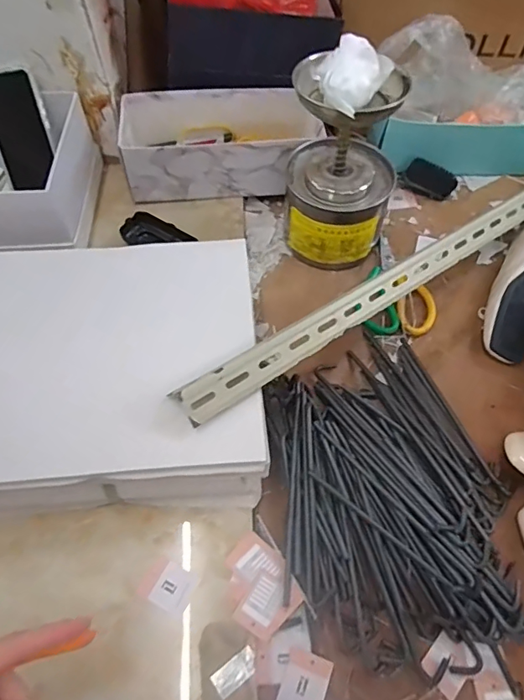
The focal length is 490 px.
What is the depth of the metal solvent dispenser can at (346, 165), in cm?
59.4
